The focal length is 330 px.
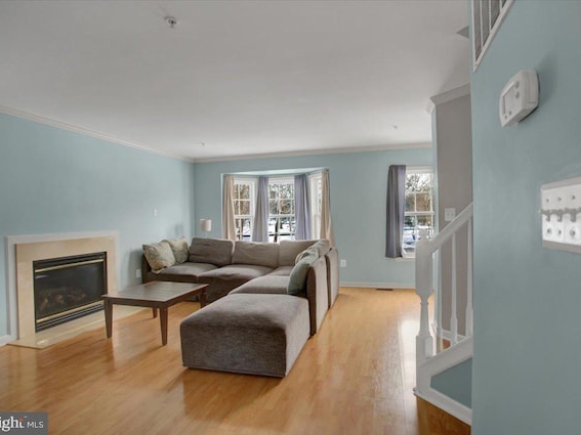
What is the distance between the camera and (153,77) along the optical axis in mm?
2631

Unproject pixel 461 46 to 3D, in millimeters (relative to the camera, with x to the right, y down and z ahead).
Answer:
(1153, -1151, 2159)

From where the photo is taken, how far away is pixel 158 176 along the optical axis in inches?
217

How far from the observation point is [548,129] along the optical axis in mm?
632

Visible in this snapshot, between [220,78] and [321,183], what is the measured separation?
3.43 m

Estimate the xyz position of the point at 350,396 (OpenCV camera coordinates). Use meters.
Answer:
(0.41, 1.22, 2.22)

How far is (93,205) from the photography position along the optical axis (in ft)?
14.2

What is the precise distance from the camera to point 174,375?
2.61 metres

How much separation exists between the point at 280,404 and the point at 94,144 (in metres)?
3.95

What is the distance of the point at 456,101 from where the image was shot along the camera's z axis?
10.0 ft

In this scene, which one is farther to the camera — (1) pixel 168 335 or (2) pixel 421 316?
(1) pixel 168 335

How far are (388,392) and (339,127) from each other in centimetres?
306

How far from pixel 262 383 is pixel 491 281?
1.97 meters

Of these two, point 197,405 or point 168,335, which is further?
point 168,335

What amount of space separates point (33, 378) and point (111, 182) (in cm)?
265

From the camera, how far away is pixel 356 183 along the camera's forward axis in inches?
215

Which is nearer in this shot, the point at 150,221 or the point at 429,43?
the point at 429,43

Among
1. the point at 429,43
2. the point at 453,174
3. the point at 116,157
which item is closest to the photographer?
the point at 429,43

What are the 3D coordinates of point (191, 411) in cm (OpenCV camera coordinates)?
(-62, 123, 211)

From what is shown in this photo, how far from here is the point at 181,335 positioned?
2.72 metres

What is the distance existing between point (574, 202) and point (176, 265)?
5209 mm

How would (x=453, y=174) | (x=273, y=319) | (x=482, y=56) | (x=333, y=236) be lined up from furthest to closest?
1. (x=333, y=236)
2. (x=453, y=174)
3. (x=273, y=319)
4. (x=482, y=56)

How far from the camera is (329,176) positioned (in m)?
5.58
